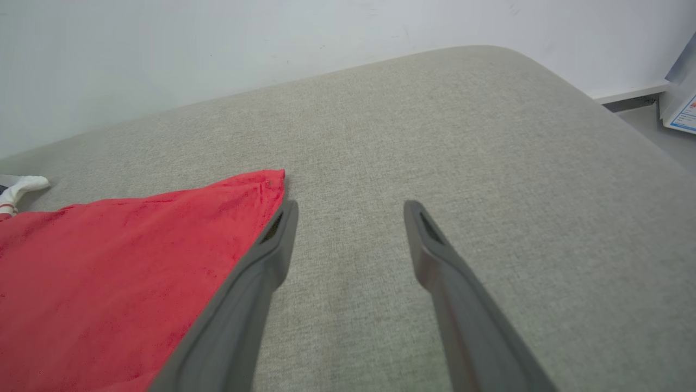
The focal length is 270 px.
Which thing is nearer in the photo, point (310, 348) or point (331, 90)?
point (310, 348)

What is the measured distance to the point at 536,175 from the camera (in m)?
0.19

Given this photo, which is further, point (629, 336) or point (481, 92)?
point (481, 92)

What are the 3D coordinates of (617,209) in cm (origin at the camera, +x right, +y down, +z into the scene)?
(18.0, 1.1, 16.9)

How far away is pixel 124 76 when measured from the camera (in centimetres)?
47.7

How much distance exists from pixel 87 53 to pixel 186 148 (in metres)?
0.39

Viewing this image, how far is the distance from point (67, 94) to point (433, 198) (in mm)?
695

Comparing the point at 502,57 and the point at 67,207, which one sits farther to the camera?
the point at 502,57

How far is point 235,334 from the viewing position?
59 mm

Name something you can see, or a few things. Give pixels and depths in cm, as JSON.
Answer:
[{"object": "T-shirt", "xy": [109, 272], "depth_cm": 18.4}, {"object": "plain white wall", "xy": [217, 43], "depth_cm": 46.3}]

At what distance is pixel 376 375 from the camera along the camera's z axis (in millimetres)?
132

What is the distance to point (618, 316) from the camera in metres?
0.13

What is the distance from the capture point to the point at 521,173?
196mm

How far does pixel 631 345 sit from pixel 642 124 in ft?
2.85

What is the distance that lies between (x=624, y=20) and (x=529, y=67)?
47.0cm

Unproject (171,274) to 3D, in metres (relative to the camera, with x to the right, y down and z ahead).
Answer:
(-0.118, 0.054, 0.175)

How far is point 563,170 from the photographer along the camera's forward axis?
0.639 ft

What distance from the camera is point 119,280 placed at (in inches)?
7.02
